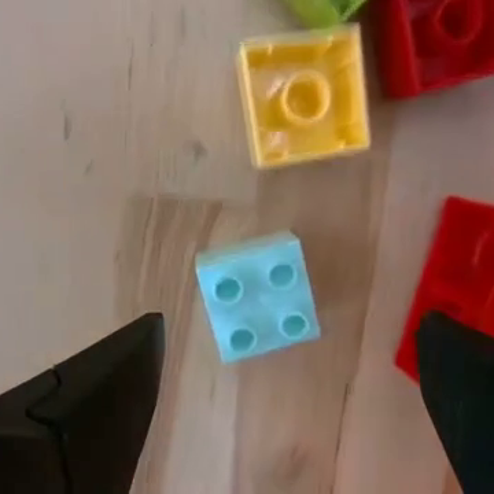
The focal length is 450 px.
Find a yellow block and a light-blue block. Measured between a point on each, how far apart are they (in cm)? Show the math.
Yellow block: at (305, 95), depth ≈ 12.0 cm
Light-blue block: at (258, 297), depth ≈ 13.1 cm
Offset across the image ≈ 5.7 cm
Depth offset = 13.1 - 12.0 = 1.1 cm
Distance = √(offset across the image² + depth offset²) = √(5.7² + 1.1²) = 5.8 cm
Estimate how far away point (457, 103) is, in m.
0.144
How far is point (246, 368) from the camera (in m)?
0.156
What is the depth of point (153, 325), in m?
0.098
